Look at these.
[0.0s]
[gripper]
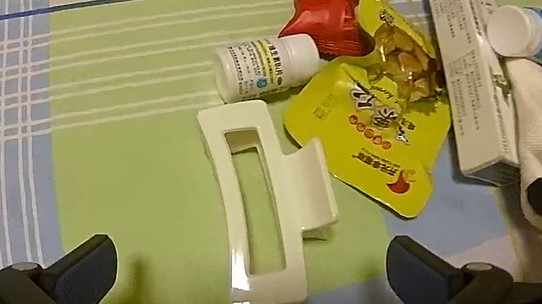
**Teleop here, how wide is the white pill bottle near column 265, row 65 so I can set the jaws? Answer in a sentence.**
A grasp on the white pill bottle near column 265, row 65 requires a jaw opening of about 0.027 meters.

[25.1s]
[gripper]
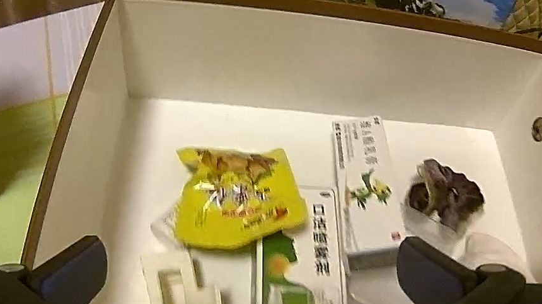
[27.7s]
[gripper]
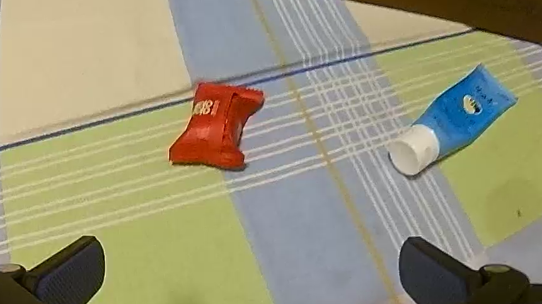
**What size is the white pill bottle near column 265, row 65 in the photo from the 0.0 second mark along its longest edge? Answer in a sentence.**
The object referred to as the white pill bottle near column 265, row 65 in the photo from the 0.0 second mark is roughly 0.051 meters long.

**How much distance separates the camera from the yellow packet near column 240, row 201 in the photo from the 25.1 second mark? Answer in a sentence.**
From the lens, the yellow packet near column 240, row 201 in the photo from the 25.1 second mark is about 0.299 meters away.

